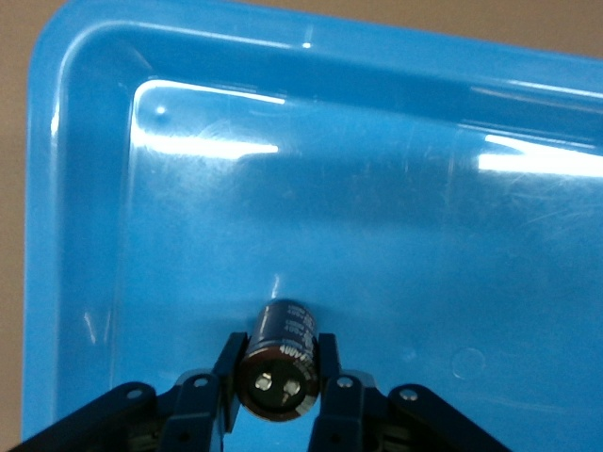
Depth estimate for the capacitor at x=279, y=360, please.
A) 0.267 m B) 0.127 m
B
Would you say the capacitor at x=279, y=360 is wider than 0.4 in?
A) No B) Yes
B
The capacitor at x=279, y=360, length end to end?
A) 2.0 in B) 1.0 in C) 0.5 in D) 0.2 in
A
